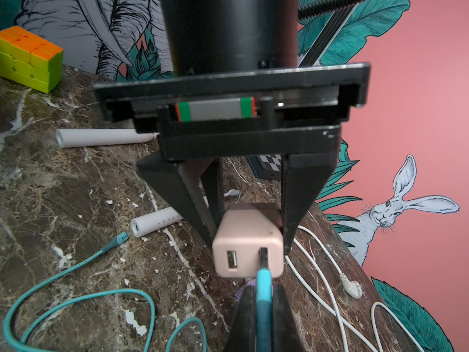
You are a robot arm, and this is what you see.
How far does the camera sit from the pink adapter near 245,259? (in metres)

Approximately 0.110 metres.

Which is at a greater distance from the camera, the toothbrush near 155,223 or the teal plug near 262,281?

The toothbrush.

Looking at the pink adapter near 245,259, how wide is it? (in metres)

Maybe 0.039 metres.

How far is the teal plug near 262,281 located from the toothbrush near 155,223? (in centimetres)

I'd say 23.6 centimetres.

